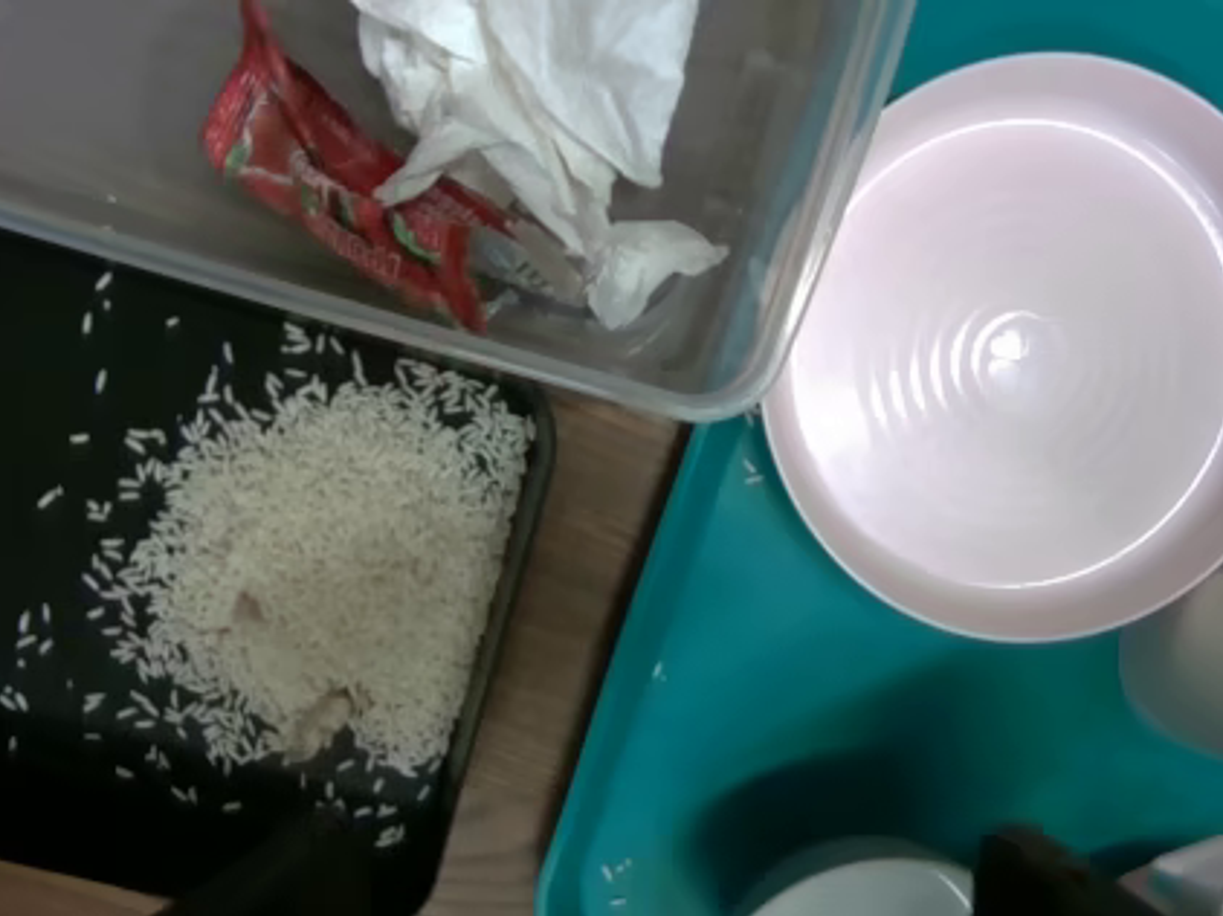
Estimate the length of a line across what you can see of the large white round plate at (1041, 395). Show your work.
Actual size: about 18.9 cm
Opposite edges: (949, 627), (1171, 82)
Apparent size = sqrt((1171 - 949)^2 + (627 - 82)^2) = 588 px
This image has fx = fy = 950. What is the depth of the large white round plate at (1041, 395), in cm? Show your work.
Distance from the camera = focal length * actual size / apparent size = 950 * 18.9 / 588 = 30.5 cm
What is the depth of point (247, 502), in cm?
30.5
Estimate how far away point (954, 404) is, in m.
0.32
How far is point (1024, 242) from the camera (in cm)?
31.2
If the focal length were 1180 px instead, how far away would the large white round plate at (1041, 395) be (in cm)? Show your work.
Distance from the camera = focal length * actual size / apparent size = 1180 * 18.9 / 588 = 37.9 cm
